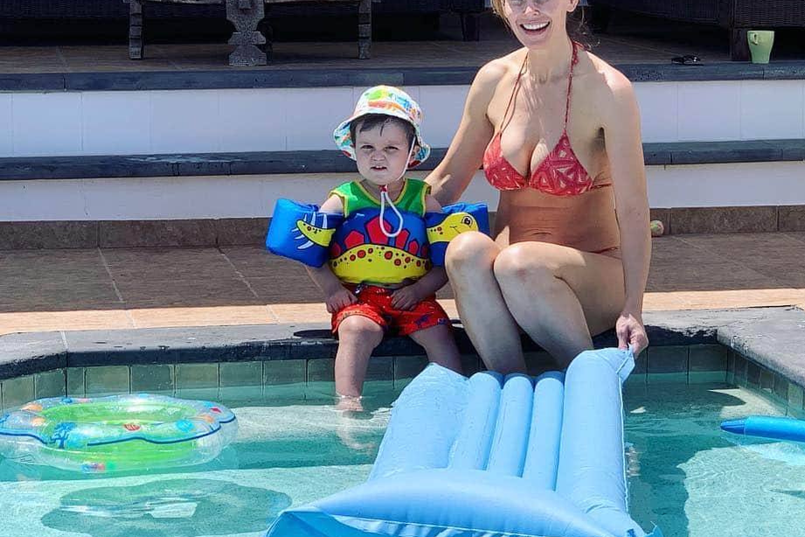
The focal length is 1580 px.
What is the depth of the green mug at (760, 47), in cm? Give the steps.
Endpoints: (760, 30), (760, 64)
Real span ≈ 11.7 cm
Apparent span = 64 - 30 = 34 px
Distance from the camera = focal length × real span / apparent span = 1580 × 11.7 / 34 = 543.7 cm
